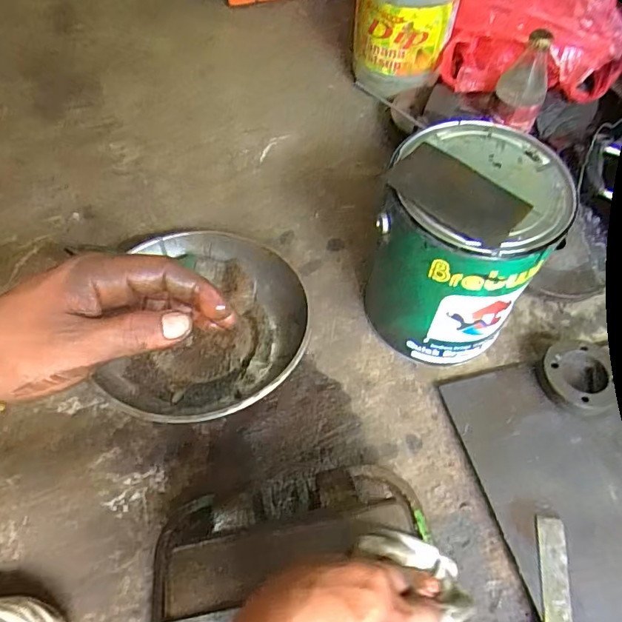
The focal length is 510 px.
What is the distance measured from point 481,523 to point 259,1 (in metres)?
1.052

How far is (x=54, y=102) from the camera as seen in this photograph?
910 millimetres

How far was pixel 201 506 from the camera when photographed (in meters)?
0.462

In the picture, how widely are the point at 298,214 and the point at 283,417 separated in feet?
0.985

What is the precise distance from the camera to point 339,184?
29.46 inches

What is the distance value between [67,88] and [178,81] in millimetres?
219

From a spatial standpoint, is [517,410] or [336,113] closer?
[517,410]

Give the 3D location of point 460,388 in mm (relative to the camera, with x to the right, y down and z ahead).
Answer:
(168, 87, 569)

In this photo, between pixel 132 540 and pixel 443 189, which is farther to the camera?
pixel 132 540

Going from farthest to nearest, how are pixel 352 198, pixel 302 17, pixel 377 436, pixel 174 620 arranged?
pixel 302 17, pixel 352 198, pixel 377 436, pixel 174 620

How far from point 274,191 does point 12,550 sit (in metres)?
0.533

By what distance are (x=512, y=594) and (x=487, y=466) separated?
0.113 metres

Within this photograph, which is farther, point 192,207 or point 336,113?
point 336,113

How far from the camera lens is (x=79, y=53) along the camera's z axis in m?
0.986

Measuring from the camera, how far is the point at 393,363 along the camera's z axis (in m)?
0.589

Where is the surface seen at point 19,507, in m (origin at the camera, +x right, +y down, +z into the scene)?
(-0.289, 0.195, 0.503)

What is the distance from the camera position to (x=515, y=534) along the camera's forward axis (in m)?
0.483

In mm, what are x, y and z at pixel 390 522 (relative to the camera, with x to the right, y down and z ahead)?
(57, 152, 364)

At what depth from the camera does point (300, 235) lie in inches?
27.33

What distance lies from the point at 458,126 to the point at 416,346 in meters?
0.228

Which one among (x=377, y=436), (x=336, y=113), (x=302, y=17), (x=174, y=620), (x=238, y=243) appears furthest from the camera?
(x=302, y=17)

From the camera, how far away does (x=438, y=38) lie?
0.745 m

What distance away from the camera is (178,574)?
35.1 cm
